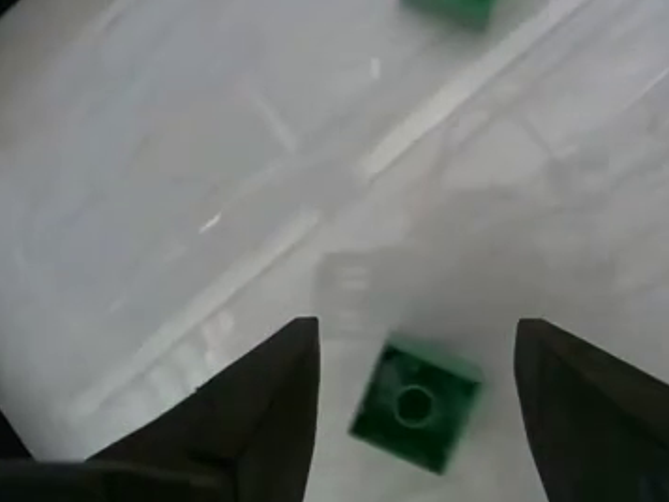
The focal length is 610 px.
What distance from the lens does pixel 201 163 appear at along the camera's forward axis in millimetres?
216

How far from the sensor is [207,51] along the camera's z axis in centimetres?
21.3

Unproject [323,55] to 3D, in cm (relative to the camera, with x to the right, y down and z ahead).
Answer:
(-0.4, -6.7, 20.6)

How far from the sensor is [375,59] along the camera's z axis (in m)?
0.20

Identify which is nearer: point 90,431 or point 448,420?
point 448,420

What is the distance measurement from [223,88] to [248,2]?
31 mm

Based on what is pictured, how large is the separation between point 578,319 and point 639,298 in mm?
20

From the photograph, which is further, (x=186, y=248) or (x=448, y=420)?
(x=186, y=248)

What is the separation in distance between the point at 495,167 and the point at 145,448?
0.522ft

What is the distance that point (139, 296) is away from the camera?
0.22 metres

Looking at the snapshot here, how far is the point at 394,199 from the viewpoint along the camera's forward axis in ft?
0.67

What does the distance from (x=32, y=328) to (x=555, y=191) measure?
0.20 meters

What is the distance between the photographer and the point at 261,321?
215 mm

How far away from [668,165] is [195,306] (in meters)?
0.16

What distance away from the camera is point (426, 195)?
0.661 ft

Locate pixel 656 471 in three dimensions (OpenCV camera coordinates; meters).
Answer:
(0.034, 0.023, 0.063)

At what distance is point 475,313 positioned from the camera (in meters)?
0.20

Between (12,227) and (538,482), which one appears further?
(12,227)

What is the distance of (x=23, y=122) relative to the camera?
0.23 metres

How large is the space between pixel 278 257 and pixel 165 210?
0.04m

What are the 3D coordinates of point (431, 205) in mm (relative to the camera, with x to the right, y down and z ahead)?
(32, -15, 201)
